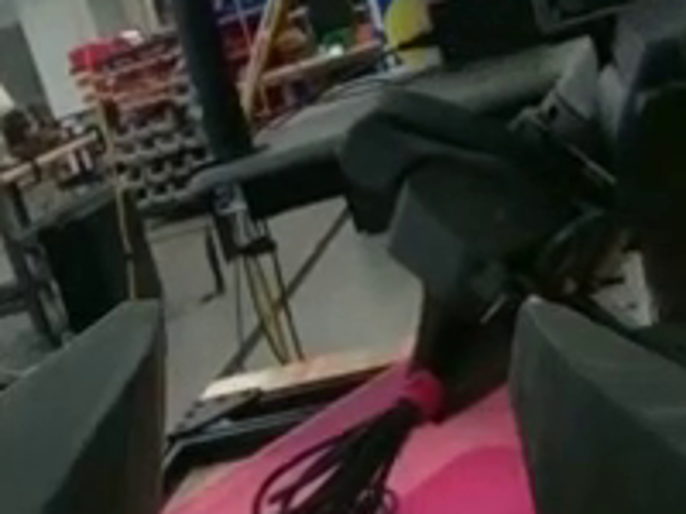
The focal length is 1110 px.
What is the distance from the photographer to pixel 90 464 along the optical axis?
7.4 centimetres

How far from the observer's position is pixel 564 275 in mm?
422

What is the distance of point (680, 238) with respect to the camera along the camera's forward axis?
1.168 feet

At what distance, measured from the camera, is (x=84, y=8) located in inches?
195.05

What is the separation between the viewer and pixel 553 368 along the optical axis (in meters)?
0.10

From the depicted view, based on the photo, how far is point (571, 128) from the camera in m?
0.43

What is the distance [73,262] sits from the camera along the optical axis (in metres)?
3.91

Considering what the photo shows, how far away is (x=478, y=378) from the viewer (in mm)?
494
